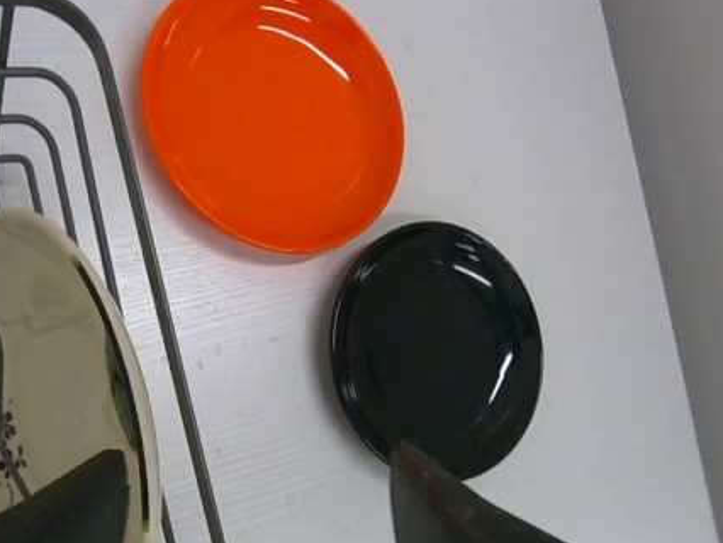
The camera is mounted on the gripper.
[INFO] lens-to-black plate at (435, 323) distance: 398 millimeters
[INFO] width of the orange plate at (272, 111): 150 millimeters
